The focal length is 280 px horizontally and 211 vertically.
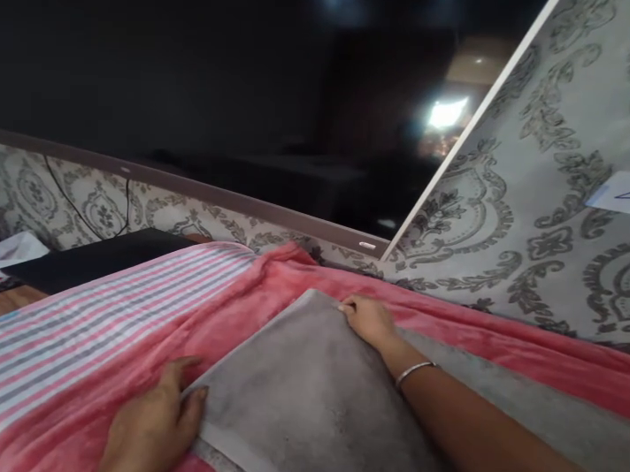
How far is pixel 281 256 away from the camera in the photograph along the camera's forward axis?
544mm

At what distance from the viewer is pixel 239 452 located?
22.0 cm

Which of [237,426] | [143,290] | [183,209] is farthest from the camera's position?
[183,209]

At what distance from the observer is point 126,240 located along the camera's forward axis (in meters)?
0.645

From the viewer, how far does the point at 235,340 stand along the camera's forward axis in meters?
0.357

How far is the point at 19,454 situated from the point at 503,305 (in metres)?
0.733

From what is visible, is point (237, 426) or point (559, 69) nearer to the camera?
point (237, 426)

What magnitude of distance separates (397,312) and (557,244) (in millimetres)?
285

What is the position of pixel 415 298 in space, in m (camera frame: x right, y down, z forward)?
(0.196, 0.166, 0.582)

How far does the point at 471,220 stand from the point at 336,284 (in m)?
0.269

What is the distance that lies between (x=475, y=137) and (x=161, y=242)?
0.676 meters

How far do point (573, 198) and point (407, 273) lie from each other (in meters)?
0.277

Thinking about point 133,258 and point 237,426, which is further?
point 133,258

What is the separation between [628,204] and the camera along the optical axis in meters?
0.474

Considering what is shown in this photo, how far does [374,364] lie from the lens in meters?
0.368

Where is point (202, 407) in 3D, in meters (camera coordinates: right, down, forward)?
(-0.114, 0.229, 0.247)

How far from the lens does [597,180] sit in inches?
18.67

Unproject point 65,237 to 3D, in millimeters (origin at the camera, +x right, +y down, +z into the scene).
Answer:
(-974, 5, 1000)

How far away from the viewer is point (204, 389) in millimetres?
264

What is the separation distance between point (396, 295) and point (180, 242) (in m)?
0.538

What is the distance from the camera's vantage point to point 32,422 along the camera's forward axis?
20.6 cm

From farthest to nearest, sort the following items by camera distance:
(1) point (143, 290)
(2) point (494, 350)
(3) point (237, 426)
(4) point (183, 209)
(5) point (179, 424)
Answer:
(4) point (183, 209)
(2) point (494, 350)
(1) point (143, 290)
(3) point (237, 426)
(5) point (179, 424)

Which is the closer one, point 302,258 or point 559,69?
point 559,69
